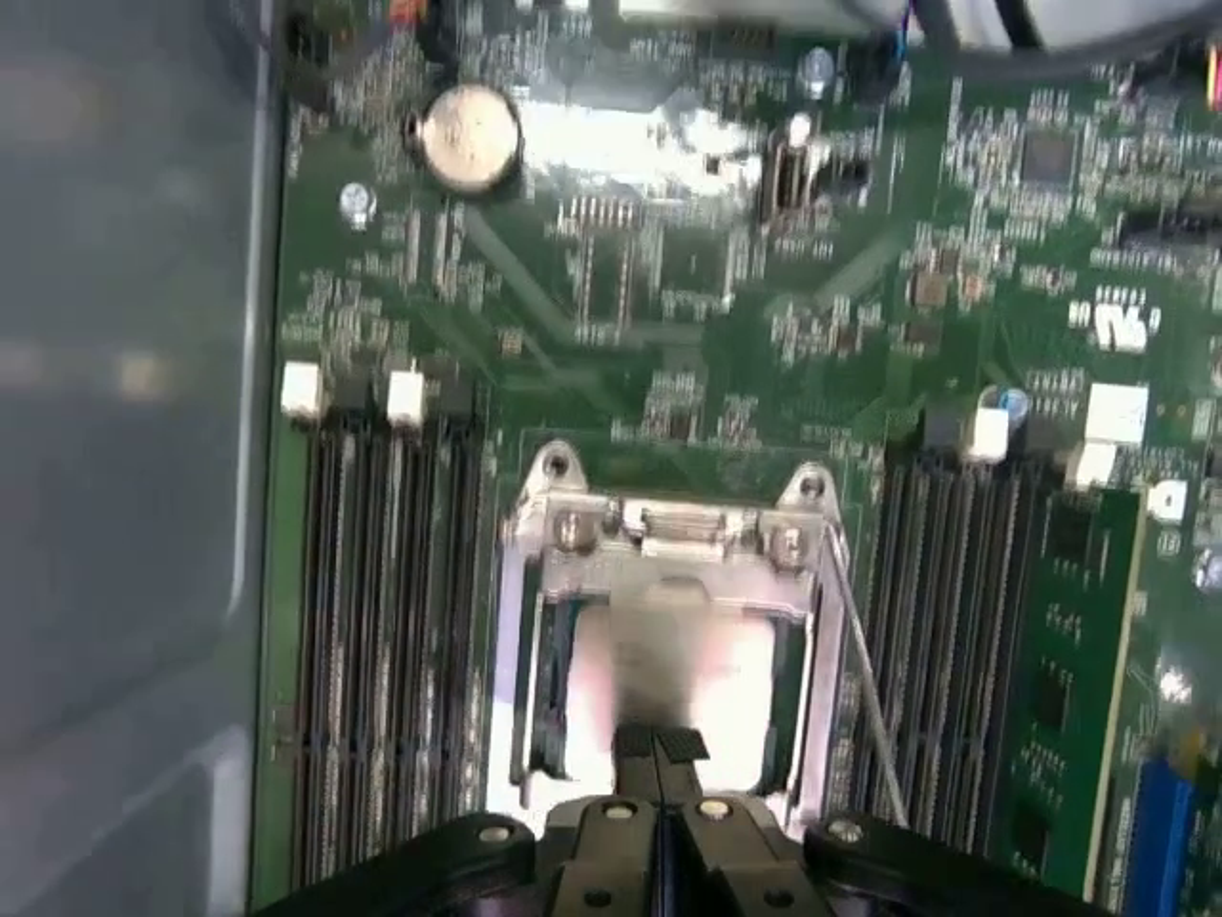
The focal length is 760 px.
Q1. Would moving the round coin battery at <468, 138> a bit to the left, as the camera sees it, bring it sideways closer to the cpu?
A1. no

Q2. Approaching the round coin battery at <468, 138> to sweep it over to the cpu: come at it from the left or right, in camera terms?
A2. left

